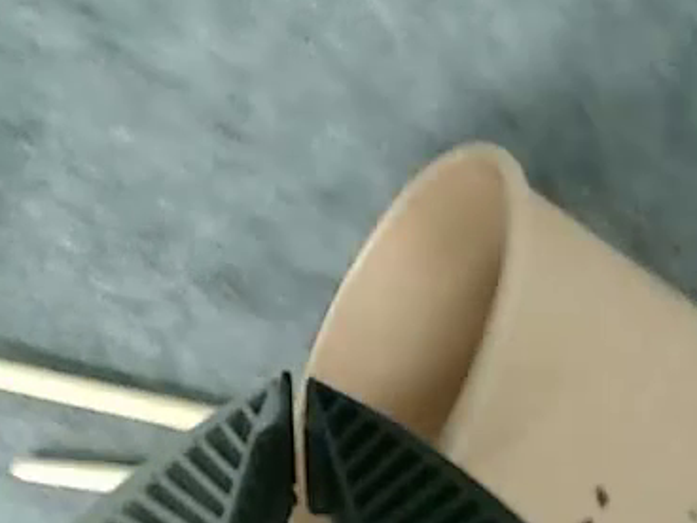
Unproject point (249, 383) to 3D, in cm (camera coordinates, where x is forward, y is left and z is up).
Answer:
(18.3, 2.1, -2.6)

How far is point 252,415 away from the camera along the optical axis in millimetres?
117

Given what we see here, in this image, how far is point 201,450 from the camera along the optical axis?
0.109 metres

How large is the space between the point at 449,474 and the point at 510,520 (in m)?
0.011

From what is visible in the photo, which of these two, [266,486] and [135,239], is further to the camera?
[135,239]

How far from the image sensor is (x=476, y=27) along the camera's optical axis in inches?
6.65

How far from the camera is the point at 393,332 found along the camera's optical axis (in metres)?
0.176

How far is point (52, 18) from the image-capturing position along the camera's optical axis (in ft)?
0.527

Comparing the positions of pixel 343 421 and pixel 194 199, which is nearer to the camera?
pixel 343 421

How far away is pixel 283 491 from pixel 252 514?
16 millimetres

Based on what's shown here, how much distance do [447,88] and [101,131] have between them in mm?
68

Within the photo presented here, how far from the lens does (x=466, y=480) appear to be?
103 mm

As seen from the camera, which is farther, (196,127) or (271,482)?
(196,127)

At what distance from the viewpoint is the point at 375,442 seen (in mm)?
112

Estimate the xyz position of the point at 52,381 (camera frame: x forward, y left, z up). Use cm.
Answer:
(17.3, 6.0, -2.4)

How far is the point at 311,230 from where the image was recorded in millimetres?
171

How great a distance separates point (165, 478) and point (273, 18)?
0.091 meters

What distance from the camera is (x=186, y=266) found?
0.173 metres

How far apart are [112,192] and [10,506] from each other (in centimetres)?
7.4

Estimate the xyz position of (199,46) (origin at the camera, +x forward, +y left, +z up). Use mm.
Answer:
(161, 27, 40)
